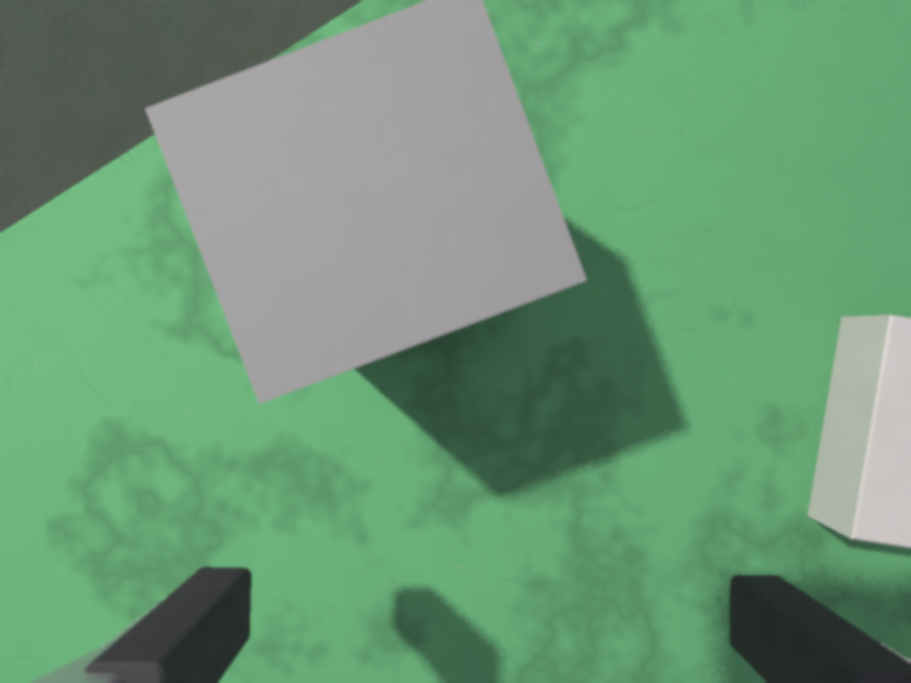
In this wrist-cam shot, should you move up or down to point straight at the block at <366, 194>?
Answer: up
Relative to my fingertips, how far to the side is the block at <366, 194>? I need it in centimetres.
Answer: left 2.2 centimetres
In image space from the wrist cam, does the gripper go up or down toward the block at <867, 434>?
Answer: up
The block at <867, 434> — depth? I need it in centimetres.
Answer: 15.1 centimetres
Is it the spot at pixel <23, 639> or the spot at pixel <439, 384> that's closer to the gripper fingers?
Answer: the spot at pixel <439, 384>
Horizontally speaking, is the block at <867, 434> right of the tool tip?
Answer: yes
